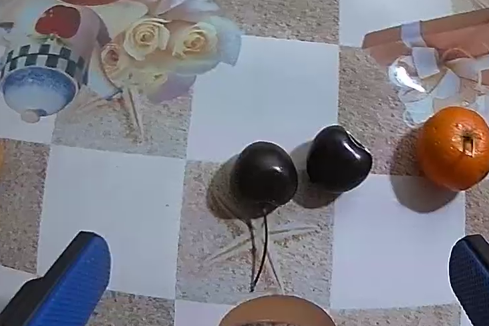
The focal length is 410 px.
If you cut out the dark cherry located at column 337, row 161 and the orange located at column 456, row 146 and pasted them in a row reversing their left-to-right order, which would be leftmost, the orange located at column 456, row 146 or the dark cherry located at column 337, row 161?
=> The orange.
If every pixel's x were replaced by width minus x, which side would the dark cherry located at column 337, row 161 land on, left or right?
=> Left.
